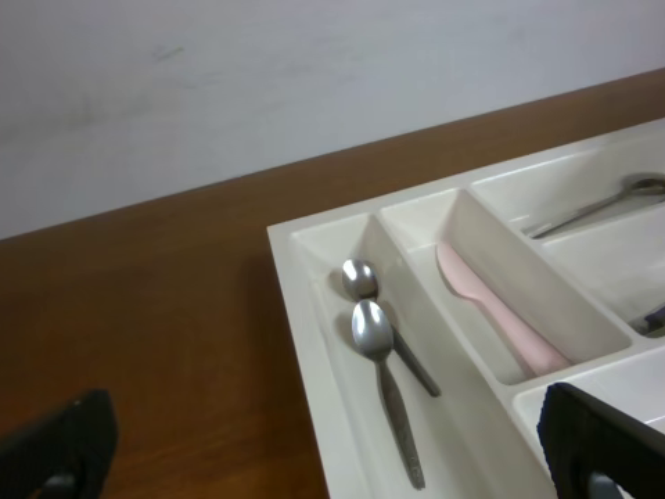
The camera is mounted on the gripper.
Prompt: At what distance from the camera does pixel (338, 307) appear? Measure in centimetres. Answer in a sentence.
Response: The depth is 36.4 centimetres.

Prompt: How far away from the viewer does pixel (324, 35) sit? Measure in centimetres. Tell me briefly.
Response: 54.6 centimetres.

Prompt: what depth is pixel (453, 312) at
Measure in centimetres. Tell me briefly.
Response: 33.8 centimetres, roughly.

